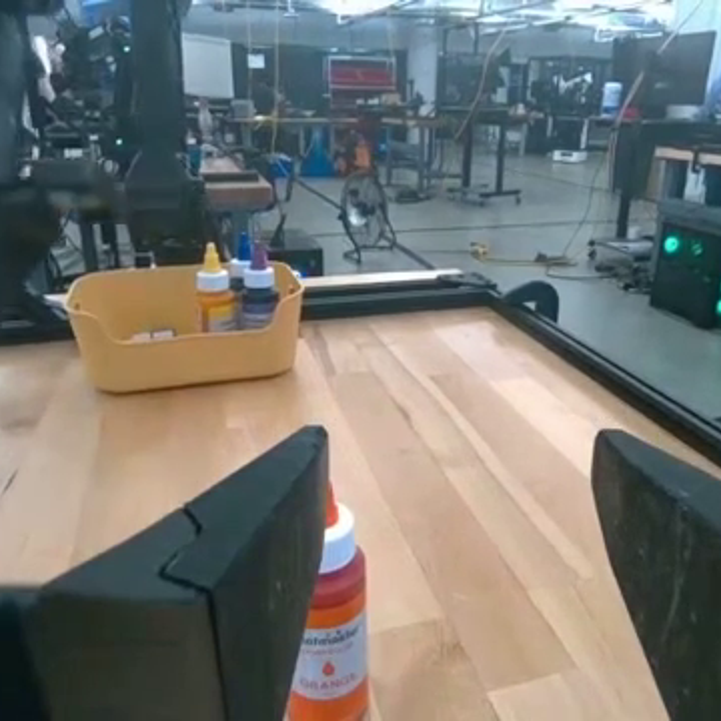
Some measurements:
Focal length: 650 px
Question: left or right of the jaws: the orange bottle at (x=333, y=599)
Answer: left

Question: How far ahead of the fingertips, along the approach axis, is the orange bottle at (x=333, y=599)? [cm]
Answer: 9.6 cm

Question: Before grasping, in my camera's picture, do I need to go up or down to point straight at the orange bottle at (x=333, y=599)?
Answer: down

